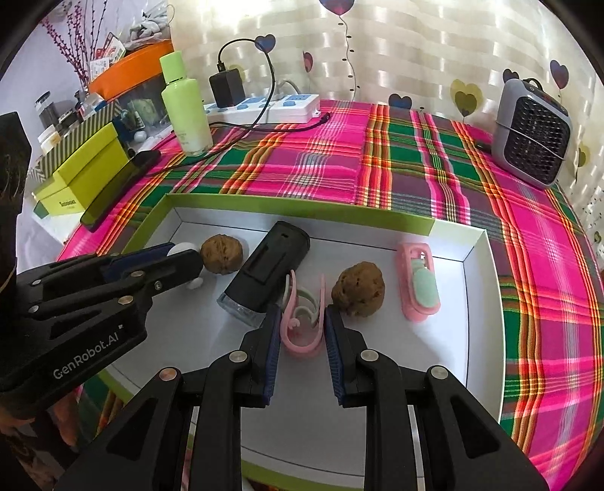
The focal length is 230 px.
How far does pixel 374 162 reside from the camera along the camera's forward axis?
0.715 ft

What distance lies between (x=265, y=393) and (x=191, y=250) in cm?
9.9

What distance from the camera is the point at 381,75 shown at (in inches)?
12.05

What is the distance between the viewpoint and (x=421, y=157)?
0.22 meters

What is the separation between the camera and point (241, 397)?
0.07m

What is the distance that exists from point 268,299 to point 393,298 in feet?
0.24

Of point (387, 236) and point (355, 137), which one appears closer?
point (387, 236)

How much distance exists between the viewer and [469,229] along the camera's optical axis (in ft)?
0.38

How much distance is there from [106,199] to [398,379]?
0.38 metres

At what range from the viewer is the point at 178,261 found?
0.12 metres

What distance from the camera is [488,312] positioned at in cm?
9.3

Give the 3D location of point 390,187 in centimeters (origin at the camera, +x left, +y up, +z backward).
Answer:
(-8.0, 5.8, -19.1)

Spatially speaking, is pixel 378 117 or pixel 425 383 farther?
pixel 378 117

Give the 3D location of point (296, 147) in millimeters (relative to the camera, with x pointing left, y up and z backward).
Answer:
(4, 122, -249)

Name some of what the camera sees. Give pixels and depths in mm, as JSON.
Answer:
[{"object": "shallow white tray", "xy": [479, 321], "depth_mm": 100}, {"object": "pink clip", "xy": [304, 349], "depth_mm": 106}]

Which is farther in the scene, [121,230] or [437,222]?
[121,230]

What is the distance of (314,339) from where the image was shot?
0.11 meters

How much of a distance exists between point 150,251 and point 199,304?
0.161ft
